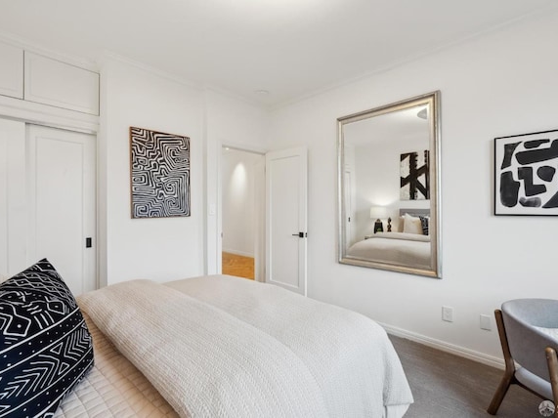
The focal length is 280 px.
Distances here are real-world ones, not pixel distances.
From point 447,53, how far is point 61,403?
10.5ft

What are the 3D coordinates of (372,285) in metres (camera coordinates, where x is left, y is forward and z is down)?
(-0.97, 2.89, 0.79)

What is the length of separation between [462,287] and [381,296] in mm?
759

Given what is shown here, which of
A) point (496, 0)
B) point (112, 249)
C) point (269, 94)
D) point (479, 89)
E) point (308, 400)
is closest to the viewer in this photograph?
point (308, 400)

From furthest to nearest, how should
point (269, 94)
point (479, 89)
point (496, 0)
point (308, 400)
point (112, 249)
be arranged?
point (269, 94) > point (112, 249) > point (479, 89) > point (496, 0) > point (308, 400)

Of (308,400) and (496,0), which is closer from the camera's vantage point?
(308,400)

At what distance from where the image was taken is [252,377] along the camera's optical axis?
88cm

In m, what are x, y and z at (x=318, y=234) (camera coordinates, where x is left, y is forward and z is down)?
(-0.47, 3.38, 0.31)

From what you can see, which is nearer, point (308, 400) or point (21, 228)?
point (308, 400)

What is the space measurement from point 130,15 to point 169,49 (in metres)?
0.46

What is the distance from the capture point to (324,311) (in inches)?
56.7

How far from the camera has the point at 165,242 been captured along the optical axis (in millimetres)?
3057

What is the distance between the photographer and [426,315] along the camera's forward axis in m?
2.51

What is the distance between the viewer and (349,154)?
3085 mm

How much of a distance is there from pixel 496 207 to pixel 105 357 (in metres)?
2.61

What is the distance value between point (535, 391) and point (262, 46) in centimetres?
294

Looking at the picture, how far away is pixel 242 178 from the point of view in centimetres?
690

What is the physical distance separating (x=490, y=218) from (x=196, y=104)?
122 inches

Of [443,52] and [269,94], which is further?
[269,94]

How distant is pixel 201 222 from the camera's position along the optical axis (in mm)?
3328

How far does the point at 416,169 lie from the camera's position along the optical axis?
2547mm

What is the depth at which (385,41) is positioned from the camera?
2.34 metres

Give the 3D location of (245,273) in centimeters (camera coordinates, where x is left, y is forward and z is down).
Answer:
(59, 521, 118)
